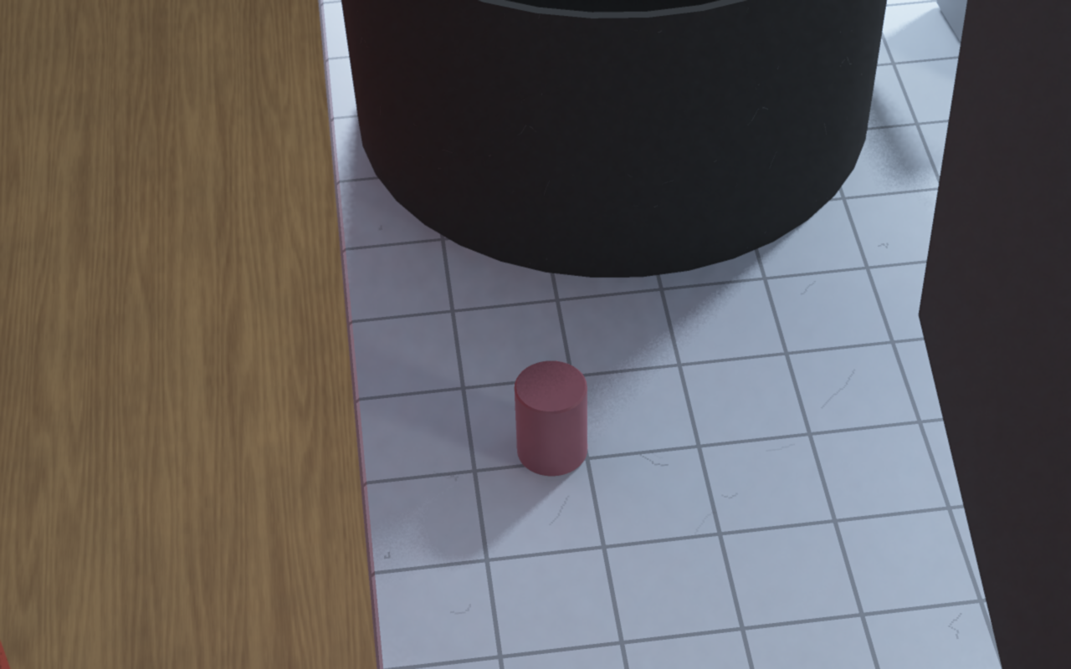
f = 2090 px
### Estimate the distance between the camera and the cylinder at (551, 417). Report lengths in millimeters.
645 millimeters.

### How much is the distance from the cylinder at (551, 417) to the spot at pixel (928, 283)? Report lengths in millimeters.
126 millimeters.

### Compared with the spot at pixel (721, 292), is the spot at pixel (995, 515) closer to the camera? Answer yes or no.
Yes.

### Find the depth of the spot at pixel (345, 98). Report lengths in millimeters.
800 millimeters.

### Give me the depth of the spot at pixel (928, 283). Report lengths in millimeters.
589 millimeters.

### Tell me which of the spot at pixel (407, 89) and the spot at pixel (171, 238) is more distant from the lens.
The spot at pixel (171, 238).

